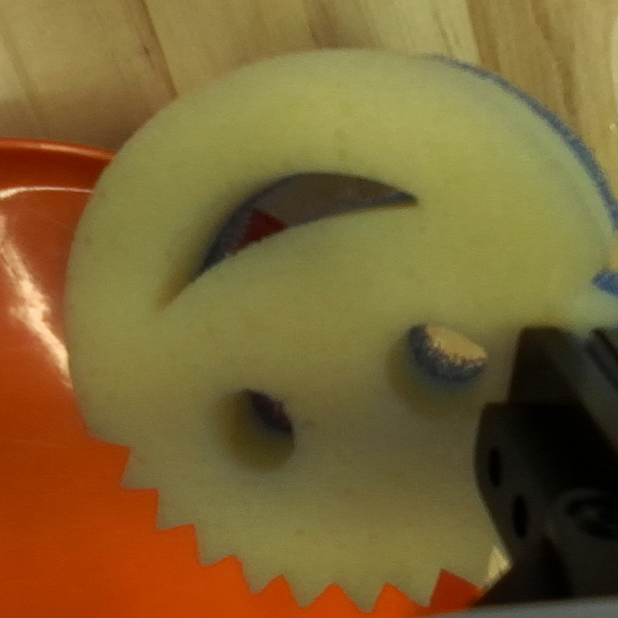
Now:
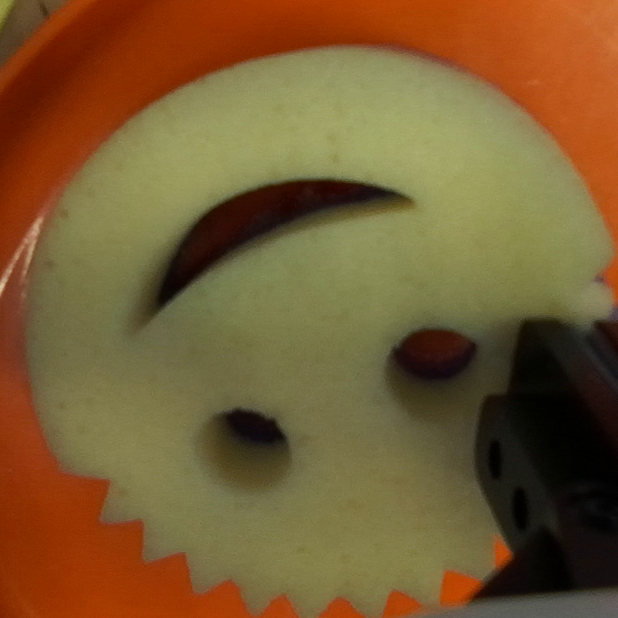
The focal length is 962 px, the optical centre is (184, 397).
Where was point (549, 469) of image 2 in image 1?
on the gripper
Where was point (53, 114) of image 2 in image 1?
out of view
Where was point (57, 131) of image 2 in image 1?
out of view
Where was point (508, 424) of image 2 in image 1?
on the gripper
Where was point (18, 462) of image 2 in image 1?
out of view
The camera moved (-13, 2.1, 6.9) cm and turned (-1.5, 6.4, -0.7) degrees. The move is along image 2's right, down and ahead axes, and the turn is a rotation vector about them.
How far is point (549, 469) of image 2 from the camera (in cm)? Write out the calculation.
In image 1: it moves with the camera, so can't triangulate
Depth by eye: about 12.6 cm
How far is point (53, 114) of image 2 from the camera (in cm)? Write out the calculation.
In image 1: out of view, so can't triangulate
Depth by eye: about 18.7 cm
